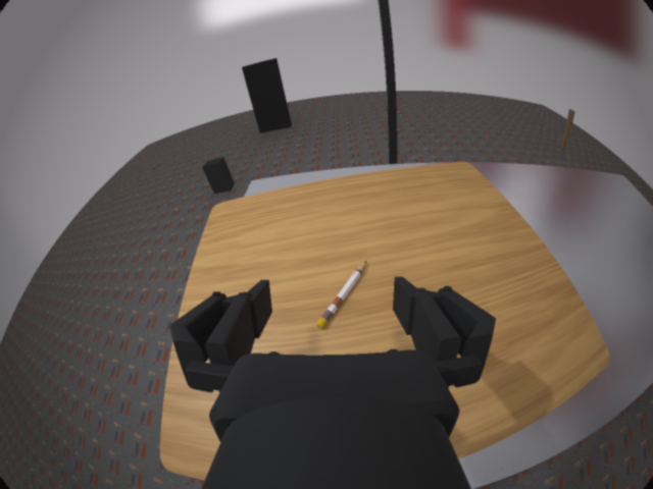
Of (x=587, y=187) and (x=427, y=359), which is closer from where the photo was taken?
(x=427, y=359)

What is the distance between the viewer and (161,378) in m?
0.88

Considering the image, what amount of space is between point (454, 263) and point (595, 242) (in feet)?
0.98

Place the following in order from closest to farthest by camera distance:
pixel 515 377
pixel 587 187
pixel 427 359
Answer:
1. pixel 427 359
2. pixel 515 377
3. pixel 587 187

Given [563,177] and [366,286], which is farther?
[563,177]

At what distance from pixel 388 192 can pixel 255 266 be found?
0.776 feet

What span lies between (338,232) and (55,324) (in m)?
2.59

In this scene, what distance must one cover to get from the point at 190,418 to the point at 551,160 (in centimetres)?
306.0

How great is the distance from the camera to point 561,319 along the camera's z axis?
188mm

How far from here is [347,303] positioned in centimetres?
26.3

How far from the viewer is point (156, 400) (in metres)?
0.80

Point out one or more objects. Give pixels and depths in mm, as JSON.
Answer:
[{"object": "pencil", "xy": [340, 297], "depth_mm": 259}]

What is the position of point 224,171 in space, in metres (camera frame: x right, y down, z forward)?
(-0.814, -0.585, 1.826)

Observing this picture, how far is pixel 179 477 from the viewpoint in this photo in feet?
1.81

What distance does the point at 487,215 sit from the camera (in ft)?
1.06

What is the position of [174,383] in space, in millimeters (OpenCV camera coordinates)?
(-169, 156, 212)

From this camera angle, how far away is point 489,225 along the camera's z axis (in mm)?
307

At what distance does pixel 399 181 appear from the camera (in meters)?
0.41
